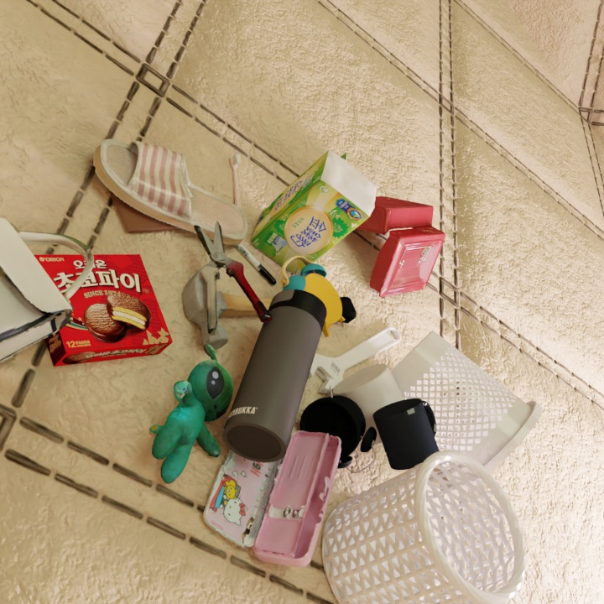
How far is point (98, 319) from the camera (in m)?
0.95
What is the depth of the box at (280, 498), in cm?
99.6
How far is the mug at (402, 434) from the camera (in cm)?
107.6
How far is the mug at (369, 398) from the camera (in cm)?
113.9
